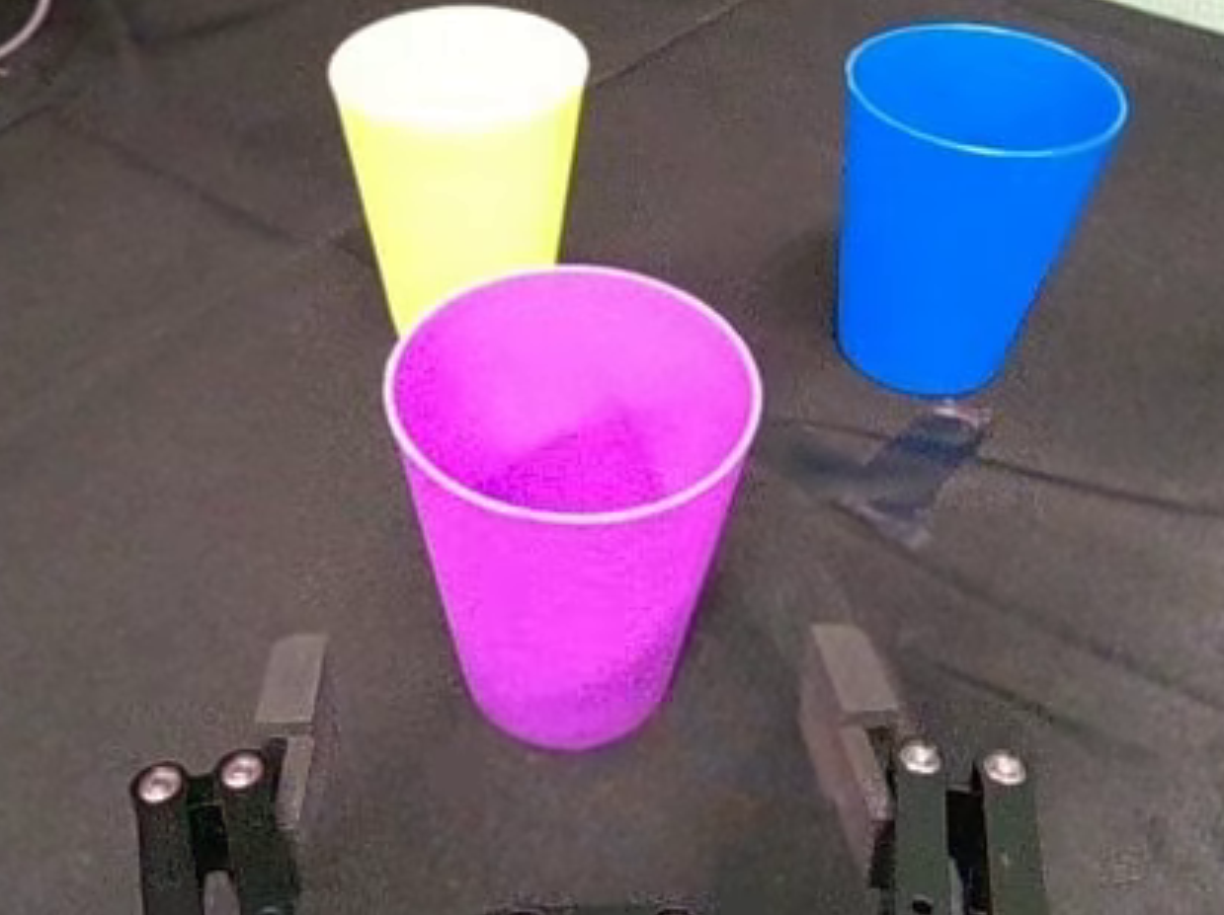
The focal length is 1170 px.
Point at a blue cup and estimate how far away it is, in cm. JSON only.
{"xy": [946, 223], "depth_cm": 26.9}
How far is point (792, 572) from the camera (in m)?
0.268
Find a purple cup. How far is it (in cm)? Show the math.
Location: (573, 407)
Edge pixels: (537, 270), (661, 699)
Size in the image = sqrt((661 - 537)^2 + (699 - 270)^2) = 447 px
True size ≈ 8.9 cm
Depth = focal length * true size / size in the image = 1170 * 8.9 / 447 = 23.3 cm
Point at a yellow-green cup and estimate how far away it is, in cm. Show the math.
Location: (472, 214)
Edge pixels: (359, 184), (577, 126)
Size in the image = sqrt((577 - 359)^2 + (184 - 126)^2) = 226 px
True size ≈ 5.5 cm
Depth = focal length * true size / size in the image = 1170 * 5.5 / 226 = 28.5 cm
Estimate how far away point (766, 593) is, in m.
0.264
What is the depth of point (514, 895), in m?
0.213
